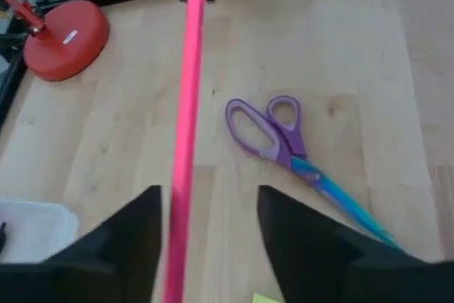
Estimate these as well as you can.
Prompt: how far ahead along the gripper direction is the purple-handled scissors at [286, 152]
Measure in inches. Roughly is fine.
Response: roughly 7 inches

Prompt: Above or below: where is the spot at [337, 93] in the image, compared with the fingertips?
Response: above

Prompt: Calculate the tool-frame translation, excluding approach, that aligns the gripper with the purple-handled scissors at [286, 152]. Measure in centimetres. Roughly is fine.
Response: right: 9 centimetres / down: 5 centimetres

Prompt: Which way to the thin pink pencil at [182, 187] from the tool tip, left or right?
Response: left

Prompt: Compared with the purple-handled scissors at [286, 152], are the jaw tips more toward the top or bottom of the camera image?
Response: bottom

